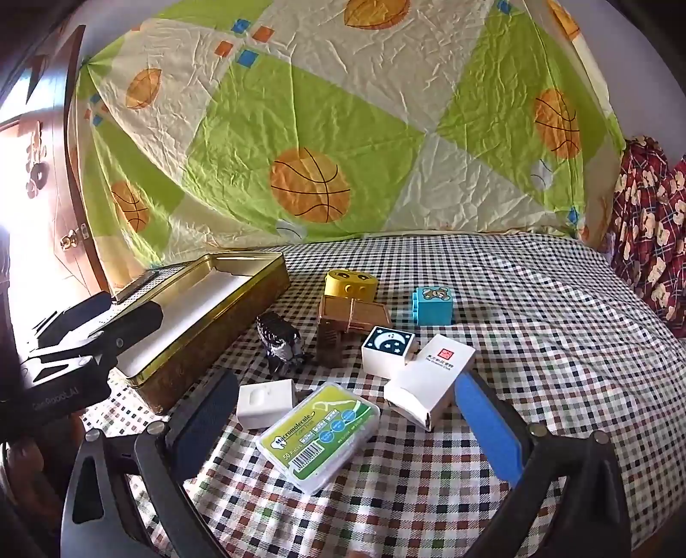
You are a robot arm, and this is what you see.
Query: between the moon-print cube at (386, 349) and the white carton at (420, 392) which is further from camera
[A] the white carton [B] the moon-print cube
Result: [B]
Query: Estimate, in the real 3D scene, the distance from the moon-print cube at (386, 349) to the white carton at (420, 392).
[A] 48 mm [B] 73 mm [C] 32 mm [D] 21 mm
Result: [A]
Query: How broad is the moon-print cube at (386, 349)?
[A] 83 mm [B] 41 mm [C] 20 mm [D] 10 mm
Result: [B]
